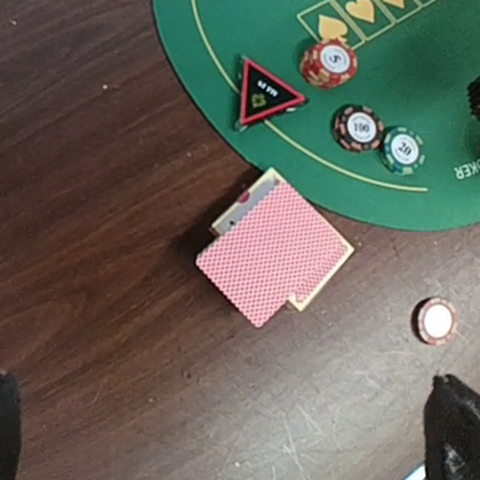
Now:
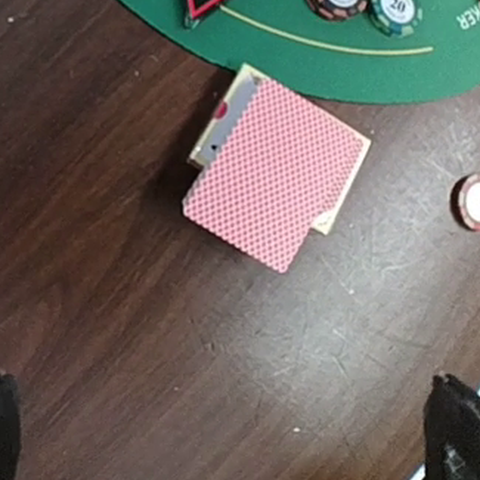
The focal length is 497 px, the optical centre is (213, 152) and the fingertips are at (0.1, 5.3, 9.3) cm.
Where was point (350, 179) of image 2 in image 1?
[330, 274]
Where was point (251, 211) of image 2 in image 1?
[246, 275]
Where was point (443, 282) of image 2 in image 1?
[391, 378]
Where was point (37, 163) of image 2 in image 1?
[96, 199]
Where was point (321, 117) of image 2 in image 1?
[317, 220]
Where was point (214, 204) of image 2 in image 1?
[220, 262]
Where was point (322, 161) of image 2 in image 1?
[310, 253]
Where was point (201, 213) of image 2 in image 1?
[209, 266]
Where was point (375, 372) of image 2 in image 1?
[315, 437]
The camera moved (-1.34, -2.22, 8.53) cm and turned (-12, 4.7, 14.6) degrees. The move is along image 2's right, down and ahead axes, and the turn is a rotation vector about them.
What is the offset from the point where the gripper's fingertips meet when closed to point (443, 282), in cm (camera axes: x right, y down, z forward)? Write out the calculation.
Same point in image 1: (391, 378)
Lens distortion: too large to triangulate
Depth by eye ≈ 30.6 cm
Right of the camera ≈ 15.7 cm
Down from the camera ≈ 8.9 cm
Offset = (right, down, depth) - fingertips = (15.7, 8.9, 30.6) - (0.1, 5.3, 9.3) = (15.6, 3.6, 21.3) cm
Would the fingertips close on that exact spot? no
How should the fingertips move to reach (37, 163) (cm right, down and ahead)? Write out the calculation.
Same point in image 1: (96, 199)
Lens distortion: too large to triangulate
Depth by eye ≈ 28.2 cm
Right of the camera ≈ -10.4 cm
Down from the camera ≈ 0.6 cm
Offset = (right, down, depth) - fingertips = (-10.4, 0.6, 28.2) - (0.1, 5.3, 9.3) = (-10.5, -4.7, 18.9) cm
Would the fingertips close on that exact spot? no
